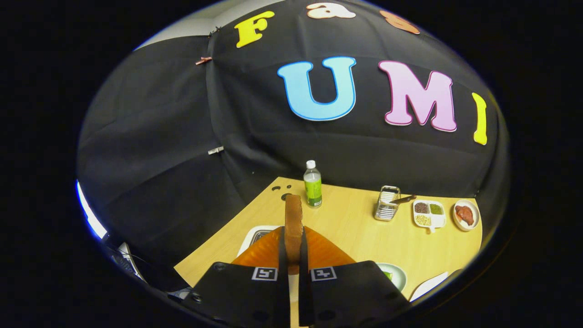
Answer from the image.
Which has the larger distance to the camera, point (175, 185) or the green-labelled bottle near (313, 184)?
Point (175, 185).
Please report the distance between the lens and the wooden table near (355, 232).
41.1 cm.
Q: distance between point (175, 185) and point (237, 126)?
52.5 cm.
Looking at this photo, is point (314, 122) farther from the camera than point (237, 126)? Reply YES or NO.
NO.
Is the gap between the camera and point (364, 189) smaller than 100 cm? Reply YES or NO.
YES.
